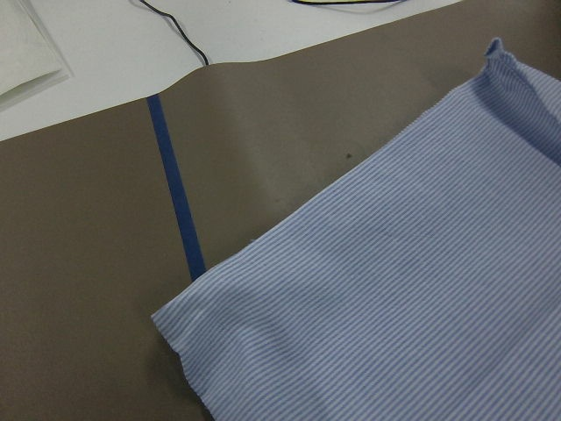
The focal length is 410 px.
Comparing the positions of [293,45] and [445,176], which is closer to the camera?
[445,176]

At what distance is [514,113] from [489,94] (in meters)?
0.02

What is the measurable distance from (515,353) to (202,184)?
0.21m

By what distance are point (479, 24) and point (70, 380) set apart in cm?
39.7

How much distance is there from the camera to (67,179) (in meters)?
0.30

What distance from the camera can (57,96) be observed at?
49.1cm

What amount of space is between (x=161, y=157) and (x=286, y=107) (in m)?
0.10

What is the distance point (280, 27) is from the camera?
523 mm

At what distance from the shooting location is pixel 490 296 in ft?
0.74

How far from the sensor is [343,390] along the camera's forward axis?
20.7 centimetres

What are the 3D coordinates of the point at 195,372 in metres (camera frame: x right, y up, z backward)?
(-0.045, -0.083, -0.213)

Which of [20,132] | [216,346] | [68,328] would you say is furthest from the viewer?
[20,132]

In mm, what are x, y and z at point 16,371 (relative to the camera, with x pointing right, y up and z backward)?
(-151, -91, -231)

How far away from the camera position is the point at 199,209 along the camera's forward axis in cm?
27.4

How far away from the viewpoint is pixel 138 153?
30.3cm

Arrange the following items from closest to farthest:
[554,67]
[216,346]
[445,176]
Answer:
1. [216,346]
2. [445,176]
3. [554,67]

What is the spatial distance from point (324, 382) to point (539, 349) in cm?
11.2

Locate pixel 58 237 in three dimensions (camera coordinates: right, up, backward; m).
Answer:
(-0.149, -0.016, -0.273)

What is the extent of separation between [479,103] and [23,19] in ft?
1.99

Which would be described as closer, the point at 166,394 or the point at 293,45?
the point at 166,394

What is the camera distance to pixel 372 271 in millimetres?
236

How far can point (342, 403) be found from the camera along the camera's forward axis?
20.4cm

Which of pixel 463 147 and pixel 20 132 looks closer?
pixel 463 147
